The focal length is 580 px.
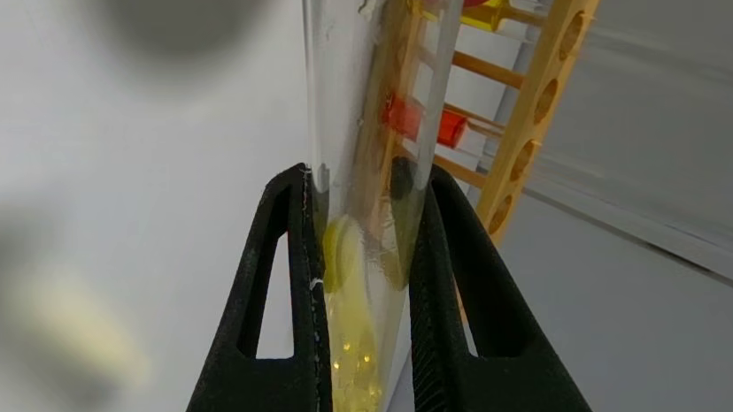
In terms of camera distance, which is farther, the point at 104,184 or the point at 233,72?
the point at 233,72

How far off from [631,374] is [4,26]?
0.49 metres

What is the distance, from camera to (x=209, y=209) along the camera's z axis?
0.806ft

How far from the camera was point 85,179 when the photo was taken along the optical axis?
0.606ft

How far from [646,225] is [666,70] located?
11.3 centimetres

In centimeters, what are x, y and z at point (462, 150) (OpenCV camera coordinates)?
(7.4, -4.3, 46.2)

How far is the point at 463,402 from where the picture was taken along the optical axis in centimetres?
8.4

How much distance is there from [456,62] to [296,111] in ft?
0.34

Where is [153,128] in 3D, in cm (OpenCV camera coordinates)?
(-7.7, -2.8, 20.1)

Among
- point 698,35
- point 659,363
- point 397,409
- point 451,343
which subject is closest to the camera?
point 451,343

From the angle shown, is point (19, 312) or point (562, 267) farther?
point (562, 267)

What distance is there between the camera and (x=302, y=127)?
0.904ft

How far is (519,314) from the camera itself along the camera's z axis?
10.0 cm

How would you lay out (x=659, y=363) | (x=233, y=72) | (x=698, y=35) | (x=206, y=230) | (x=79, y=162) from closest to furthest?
(x=79, y=162)
(x=233, y=72)
(x=206, y=230)
(x=698, y=35)
(x=659, y=363)

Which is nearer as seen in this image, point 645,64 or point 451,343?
point 451,343

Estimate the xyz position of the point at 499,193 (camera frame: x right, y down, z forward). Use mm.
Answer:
(61, -6, 276)

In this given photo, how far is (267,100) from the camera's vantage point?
0.25m

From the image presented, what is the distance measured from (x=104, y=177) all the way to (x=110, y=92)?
3.1cm

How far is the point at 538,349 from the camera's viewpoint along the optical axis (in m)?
0.09

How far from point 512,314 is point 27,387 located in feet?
0.61

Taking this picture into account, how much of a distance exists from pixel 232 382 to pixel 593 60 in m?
0.43

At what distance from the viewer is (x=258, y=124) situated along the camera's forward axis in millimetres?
248

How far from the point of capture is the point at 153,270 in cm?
23.3
